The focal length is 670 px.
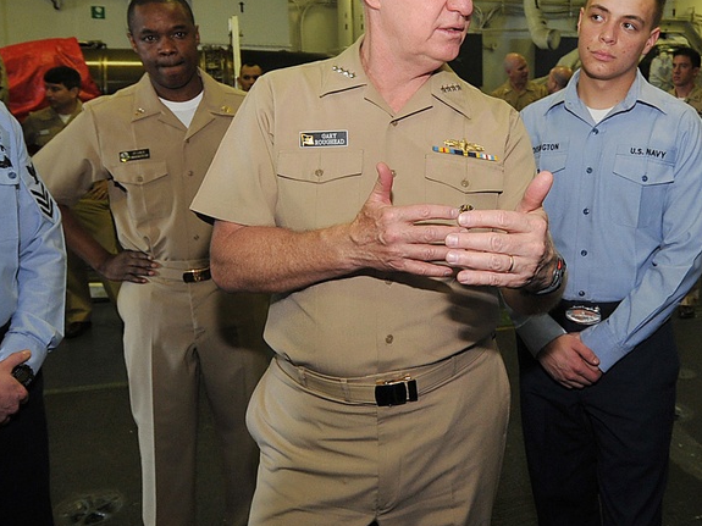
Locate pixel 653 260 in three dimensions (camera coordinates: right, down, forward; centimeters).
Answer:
(97, -1, 208)

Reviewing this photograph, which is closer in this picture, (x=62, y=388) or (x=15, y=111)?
(x=62, y=388)

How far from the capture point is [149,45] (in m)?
2.62

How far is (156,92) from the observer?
2.69 meters

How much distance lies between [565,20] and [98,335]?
919 centimetres

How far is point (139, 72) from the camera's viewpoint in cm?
783

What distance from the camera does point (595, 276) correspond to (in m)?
2.12

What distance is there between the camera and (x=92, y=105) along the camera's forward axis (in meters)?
2.67

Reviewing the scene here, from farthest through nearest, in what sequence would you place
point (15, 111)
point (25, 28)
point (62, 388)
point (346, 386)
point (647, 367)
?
point (25, 28)
point (15, 111)
point (62, 388)
point (647, 367)
point (346, 386)

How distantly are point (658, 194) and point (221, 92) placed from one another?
1.76 m

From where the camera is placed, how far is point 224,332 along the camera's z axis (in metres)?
2.63

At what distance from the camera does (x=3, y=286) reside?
1915 millimetres

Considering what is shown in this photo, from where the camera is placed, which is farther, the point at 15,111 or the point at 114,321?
the point at 15,111

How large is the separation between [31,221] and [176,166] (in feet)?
2.26

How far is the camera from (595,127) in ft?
7.02

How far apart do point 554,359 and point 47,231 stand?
158 cm

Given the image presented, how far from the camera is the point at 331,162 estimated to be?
1.60 meters

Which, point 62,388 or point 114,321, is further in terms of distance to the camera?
point 114,321

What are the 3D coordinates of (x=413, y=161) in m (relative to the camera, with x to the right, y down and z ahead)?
(0.15, -0.25, 1.62)

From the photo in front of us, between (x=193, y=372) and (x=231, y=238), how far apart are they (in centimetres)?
120

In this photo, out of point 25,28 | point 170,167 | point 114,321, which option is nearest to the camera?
point 170,167

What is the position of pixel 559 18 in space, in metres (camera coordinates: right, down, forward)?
(3.61, -4.22, 10.99)

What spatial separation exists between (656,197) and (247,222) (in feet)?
4.35
